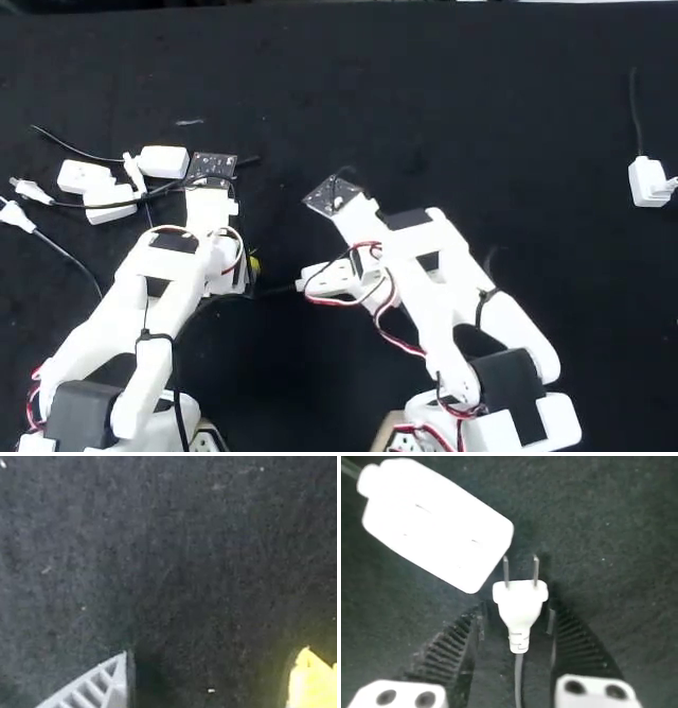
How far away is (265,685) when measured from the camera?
0.12m

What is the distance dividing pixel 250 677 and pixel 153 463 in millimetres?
53

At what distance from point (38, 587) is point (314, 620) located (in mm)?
62

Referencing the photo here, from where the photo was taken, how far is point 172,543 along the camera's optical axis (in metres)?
0.12

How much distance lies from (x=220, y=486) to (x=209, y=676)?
4.3cm

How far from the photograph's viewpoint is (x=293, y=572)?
11.8 centimetres

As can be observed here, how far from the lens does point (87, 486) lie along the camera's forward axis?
115 millimetres

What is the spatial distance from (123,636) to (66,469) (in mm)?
39

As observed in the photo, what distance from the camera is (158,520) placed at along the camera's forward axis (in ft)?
0.38

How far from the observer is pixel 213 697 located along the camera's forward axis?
0.401 feet

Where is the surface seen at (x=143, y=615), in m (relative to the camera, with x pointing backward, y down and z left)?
(-0.120, 0.008, 0.006)

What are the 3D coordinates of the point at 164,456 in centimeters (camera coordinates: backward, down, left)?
(-11.4, -2.7, 0.1)

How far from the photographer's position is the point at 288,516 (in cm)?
11.6

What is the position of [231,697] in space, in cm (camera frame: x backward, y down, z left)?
(-12.2, 2.7, -1.5)

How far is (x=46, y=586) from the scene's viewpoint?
0.12m

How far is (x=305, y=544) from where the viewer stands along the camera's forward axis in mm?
117

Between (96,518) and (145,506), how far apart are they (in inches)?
0.43

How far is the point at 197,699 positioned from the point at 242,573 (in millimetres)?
31
